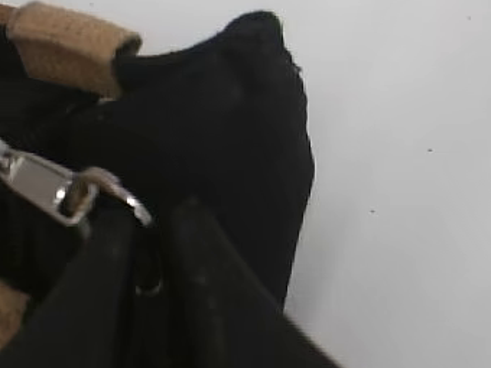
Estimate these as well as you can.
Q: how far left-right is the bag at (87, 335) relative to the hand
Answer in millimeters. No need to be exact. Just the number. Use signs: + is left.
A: +8
